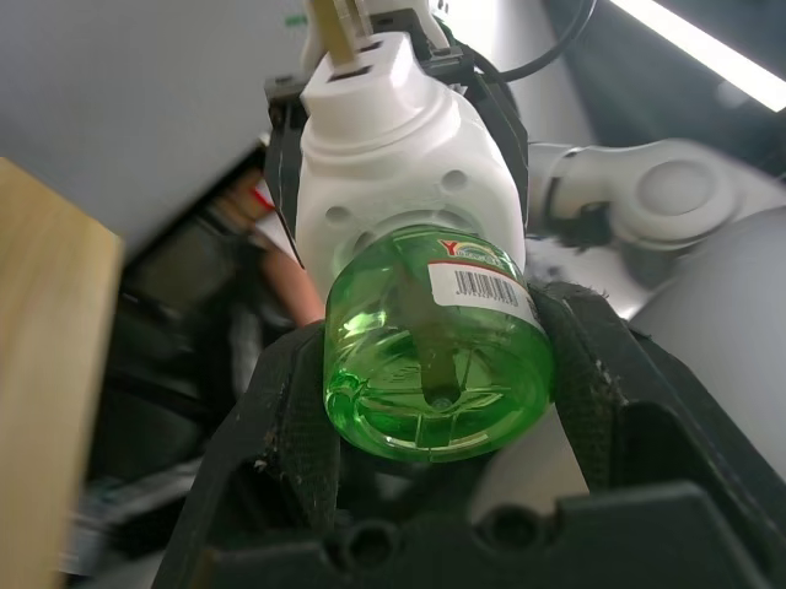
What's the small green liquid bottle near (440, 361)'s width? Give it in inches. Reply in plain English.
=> Edge to edge, the small green liquid bottle near (440, 361) spans 1.5 inches.
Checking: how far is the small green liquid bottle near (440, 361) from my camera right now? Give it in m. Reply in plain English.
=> Seen from the camera, the small green liquid bottle near (440, 361) lies at a depth of 0.082 metres.
